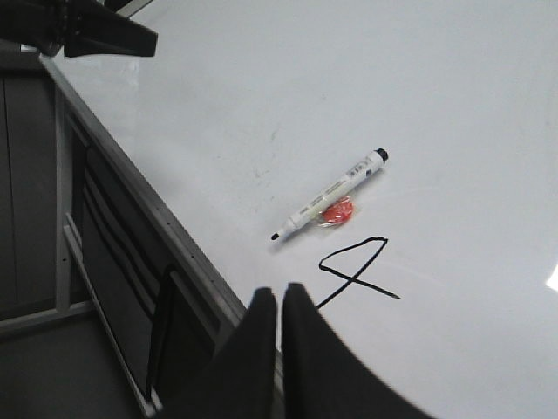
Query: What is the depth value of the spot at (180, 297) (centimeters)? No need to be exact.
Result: The spot at (180, 297) sits about 58 centimeters away.
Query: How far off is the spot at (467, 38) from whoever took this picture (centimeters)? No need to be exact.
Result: I'd say 45 centimeters.
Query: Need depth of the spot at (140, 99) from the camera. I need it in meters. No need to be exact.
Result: That's 0.65 meters.
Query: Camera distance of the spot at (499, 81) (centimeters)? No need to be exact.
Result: Somewhere near 40 centimeters.
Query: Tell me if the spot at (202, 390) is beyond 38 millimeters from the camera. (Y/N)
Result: Y
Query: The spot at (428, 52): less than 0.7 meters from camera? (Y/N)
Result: Y
